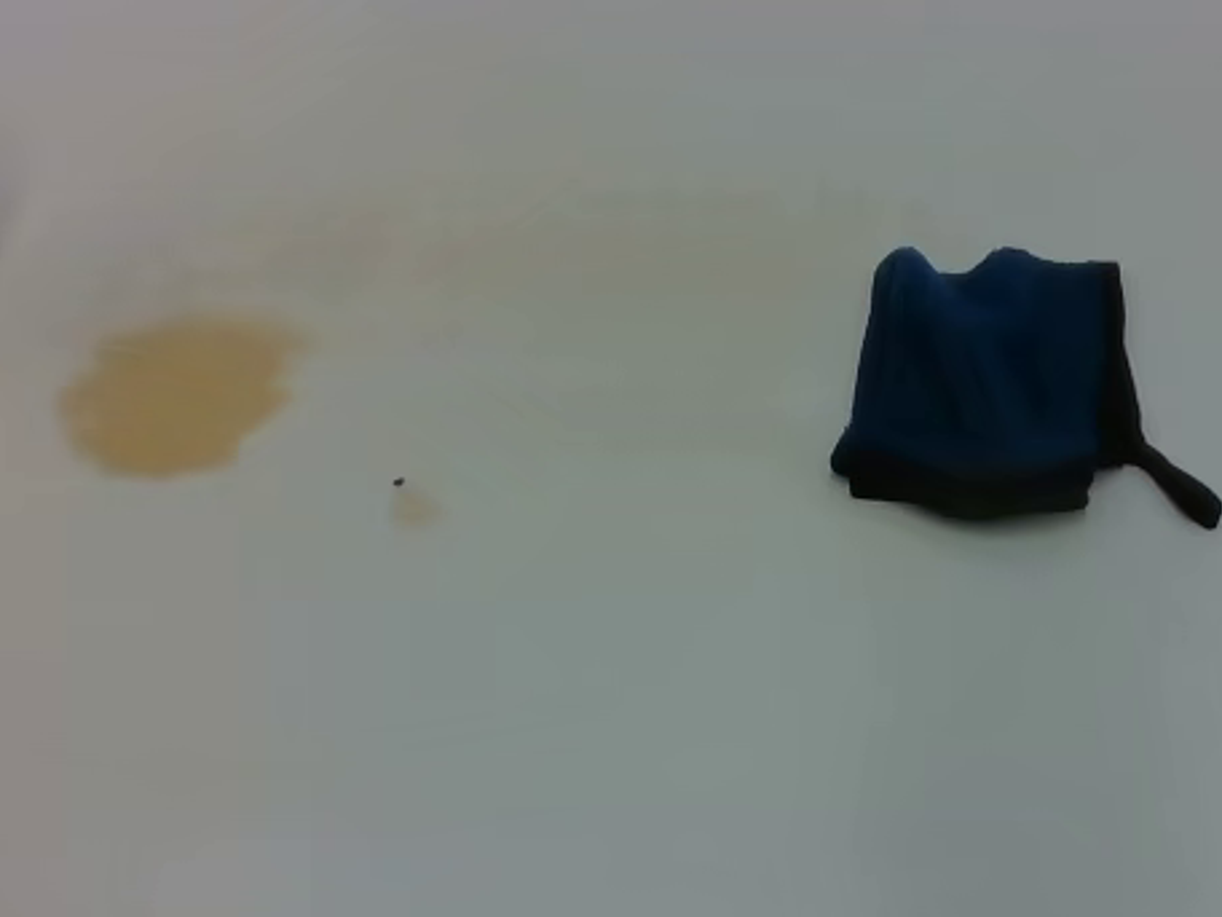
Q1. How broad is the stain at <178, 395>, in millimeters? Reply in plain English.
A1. The estimated width of the stain at <178, 395> is 85 millimeters.

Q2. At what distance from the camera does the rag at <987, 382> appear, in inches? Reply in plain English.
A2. The distance from the camera to the rag at <987, 382> is 23.5 inches.

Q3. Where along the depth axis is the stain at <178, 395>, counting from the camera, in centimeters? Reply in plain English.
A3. The camera is separated from the stain at <178, 395> by 62.5 centimeters.

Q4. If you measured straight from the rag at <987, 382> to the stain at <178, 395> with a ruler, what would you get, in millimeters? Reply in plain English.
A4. The straight-line distance between the rag at <987, 382> and the stain at <178, 395> is 305 millimeters.

